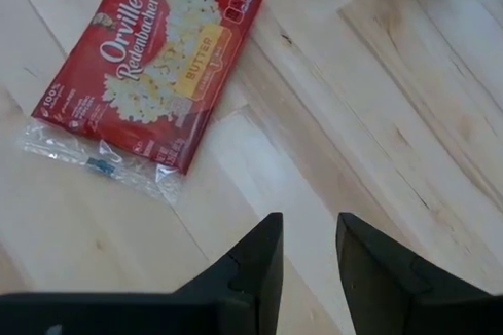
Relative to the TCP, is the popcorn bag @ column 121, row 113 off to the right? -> no
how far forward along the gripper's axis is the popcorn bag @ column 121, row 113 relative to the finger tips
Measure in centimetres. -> Close to 12.0 centimetres.
